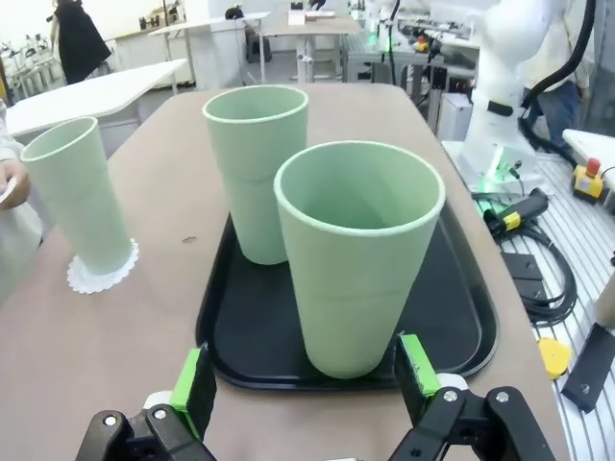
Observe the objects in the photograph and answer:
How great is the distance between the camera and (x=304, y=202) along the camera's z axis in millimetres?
211

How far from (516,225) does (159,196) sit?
0.606 m

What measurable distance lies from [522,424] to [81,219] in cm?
35.9

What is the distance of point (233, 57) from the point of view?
11.637ft

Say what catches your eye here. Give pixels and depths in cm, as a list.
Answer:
- lacy white coaster (103, 279): 33.8 cm

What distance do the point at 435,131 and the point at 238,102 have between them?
221.9cm

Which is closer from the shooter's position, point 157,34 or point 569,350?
point 569,350

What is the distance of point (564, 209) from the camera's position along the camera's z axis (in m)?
0.644

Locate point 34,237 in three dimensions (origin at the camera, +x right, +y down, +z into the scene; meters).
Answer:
(-0.502, 0.009, 0.503)

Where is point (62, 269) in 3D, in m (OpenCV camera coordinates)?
(-0.297, 0.045, 0.351)

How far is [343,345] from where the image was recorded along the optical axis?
0.701 ft

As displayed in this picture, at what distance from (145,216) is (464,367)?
0.402 m

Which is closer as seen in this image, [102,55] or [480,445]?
[480,445]

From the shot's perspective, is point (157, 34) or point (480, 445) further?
point (157, 34)

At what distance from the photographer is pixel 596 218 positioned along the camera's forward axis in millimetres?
614

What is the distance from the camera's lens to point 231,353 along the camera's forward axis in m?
0.274

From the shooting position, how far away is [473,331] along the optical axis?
0.278 meters

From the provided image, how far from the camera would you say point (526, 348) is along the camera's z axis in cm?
25.7
